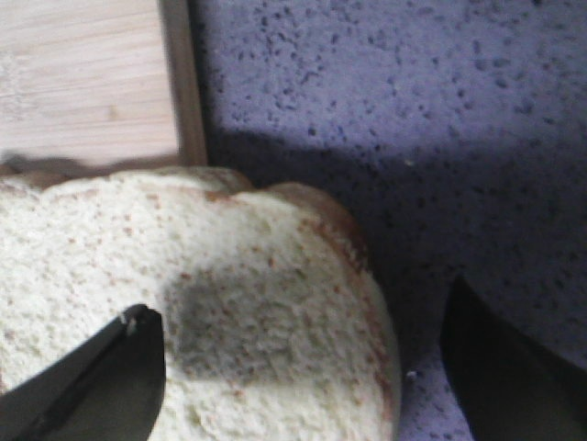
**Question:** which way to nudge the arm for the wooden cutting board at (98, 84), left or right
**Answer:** Left

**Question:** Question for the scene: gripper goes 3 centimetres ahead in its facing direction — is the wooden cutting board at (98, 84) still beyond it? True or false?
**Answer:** True

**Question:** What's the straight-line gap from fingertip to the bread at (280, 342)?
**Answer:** About 0.010 metres

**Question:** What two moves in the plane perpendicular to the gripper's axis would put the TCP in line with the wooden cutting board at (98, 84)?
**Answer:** Left by 0.065 metres and up by 0.057 metres

